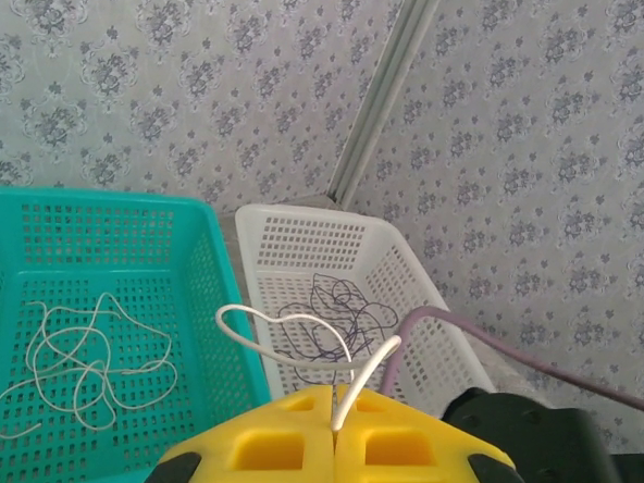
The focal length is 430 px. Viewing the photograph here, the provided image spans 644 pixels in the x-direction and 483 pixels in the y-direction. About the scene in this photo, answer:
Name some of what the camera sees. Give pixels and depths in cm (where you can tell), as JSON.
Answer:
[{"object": "teal basket", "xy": [205, 342], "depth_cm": 48.7}, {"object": "white cable", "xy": [284, 353]}]

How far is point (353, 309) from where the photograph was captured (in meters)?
0.654

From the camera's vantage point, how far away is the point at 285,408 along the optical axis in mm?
78

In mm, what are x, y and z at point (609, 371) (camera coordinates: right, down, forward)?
(444, 201, 642)

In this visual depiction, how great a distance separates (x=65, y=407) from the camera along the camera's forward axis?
1.357 feet

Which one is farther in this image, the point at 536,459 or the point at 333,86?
the point at 333,86

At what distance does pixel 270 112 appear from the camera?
694 mm

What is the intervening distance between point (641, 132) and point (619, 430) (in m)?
0.450

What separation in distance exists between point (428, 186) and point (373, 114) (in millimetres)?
177

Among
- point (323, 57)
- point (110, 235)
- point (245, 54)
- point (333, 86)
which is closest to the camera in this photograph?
point (110, 235)

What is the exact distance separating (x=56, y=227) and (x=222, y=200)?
11.34 inches

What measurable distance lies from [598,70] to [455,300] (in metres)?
0.439

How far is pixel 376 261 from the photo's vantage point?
69.5 centimetres

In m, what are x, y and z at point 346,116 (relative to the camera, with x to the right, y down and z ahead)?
(0.047, -0.240, 0.826)

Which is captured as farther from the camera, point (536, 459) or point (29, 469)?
point (29, 469)

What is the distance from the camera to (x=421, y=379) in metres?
0.561

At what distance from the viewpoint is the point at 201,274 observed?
0.531m

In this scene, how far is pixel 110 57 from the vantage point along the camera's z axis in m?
0.486
